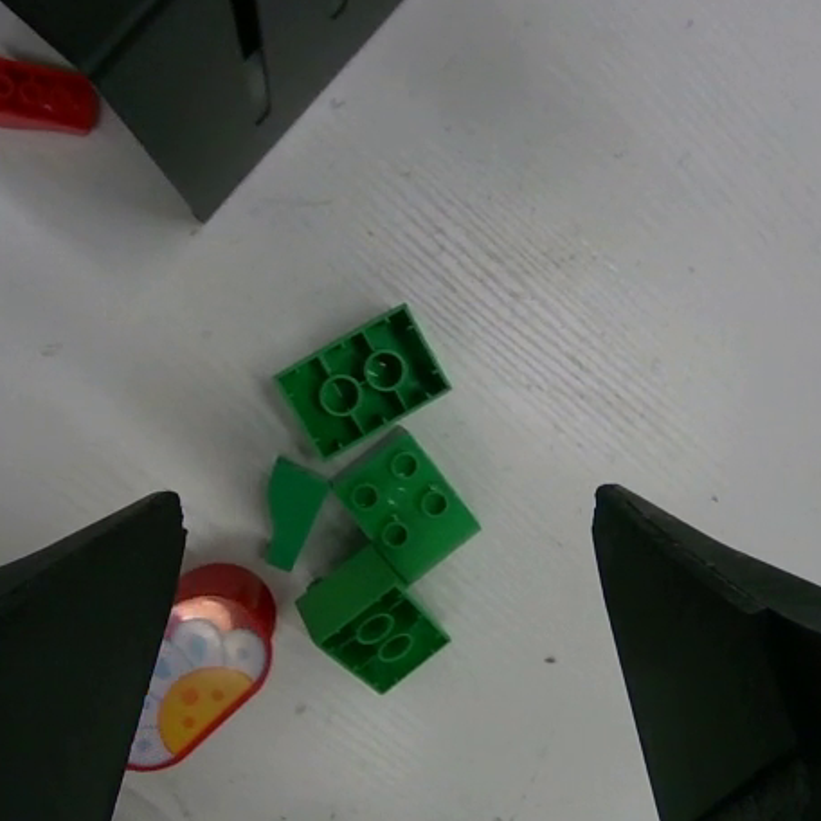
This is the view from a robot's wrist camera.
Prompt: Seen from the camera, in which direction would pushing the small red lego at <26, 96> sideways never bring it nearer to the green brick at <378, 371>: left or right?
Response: Left.

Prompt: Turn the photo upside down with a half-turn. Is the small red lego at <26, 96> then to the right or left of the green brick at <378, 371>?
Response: Right.

